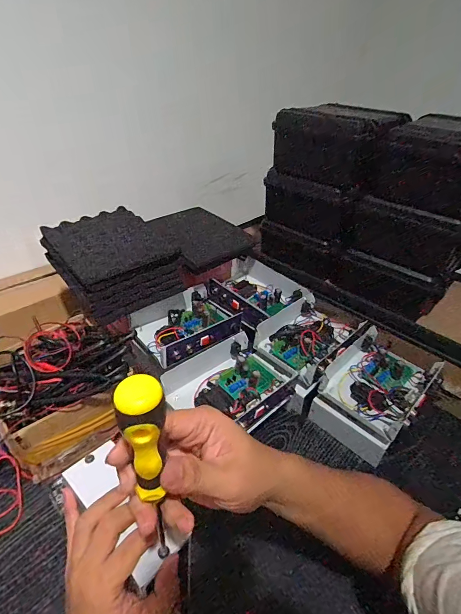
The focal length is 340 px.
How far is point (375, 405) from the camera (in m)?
0.60
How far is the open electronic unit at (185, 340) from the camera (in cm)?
74.2
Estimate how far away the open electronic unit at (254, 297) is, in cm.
83.0
